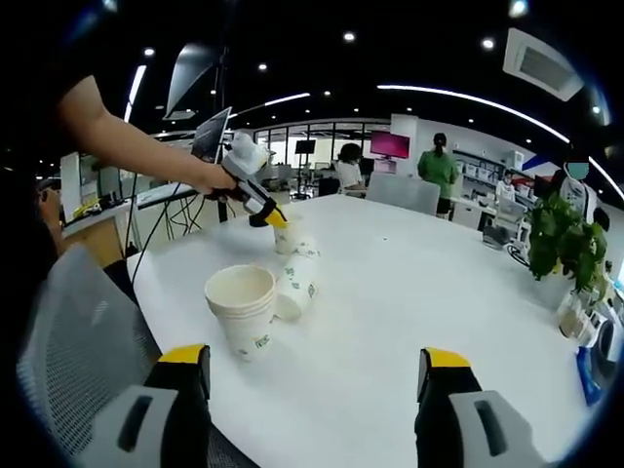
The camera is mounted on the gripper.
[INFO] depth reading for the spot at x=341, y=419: 13.7cm
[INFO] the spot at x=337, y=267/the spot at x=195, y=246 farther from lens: the spot at x=195, y=246
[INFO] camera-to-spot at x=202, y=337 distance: 20.9cm
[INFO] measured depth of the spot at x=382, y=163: 294.7cm
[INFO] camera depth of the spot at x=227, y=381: 16.4cm
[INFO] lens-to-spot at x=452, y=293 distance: 29.6cm
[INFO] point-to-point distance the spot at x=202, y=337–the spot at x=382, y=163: 332.2cm
